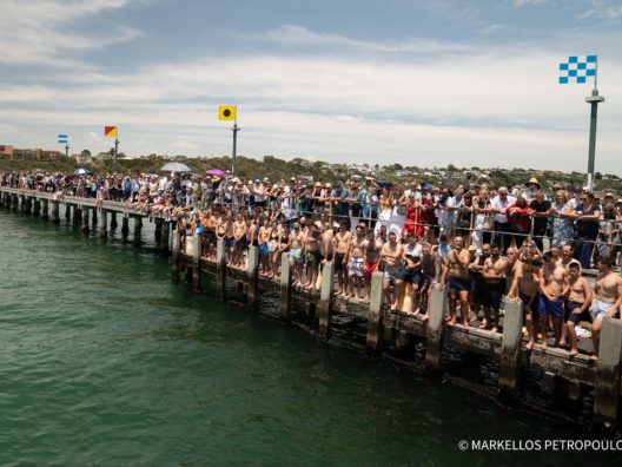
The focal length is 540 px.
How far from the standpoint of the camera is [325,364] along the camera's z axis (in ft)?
42.8

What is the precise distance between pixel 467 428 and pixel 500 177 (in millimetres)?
35959

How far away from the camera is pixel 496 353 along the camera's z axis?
10.8 m

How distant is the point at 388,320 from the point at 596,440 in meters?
4.84

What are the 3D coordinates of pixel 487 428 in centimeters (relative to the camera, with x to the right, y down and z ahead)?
(325, 361, 1006)

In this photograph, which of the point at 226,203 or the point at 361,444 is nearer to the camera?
the point at 361,444

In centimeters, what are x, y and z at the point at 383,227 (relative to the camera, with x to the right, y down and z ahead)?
(185, -17, 1386)

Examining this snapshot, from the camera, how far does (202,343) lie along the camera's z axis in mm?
14305

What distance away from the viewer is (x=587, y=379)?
9588 mm

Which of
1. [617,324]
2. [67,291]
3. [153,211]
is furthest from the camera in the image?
[153,211]

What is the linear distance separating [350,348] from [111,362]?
5908 millimetres

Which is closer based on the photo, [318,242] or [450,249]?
[450,249]

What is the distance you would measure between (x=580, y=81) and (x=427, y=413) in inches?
429

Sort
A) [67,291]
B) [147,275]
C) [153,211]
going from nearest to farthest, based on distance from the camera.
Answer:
1. [67,291]
2. [147,275]
3. [153,211]

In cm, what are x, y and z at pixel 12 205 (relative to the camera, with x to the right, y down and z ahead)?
(-3063, -284, 5436)

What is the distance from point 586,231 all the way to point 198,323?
34.9 ft

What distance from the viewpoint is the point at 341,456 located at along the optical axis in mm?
9096

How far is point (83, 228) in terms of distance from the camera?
38017 millimetres

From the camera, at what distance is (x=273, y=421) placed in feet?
33.7

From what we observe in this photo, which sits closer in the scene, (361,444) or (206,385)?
(361,444)

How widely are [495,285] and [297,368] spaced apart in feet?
16.1

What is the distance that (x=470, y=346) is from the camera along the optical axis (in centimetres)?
1128

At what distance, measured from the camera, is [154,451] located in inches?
357
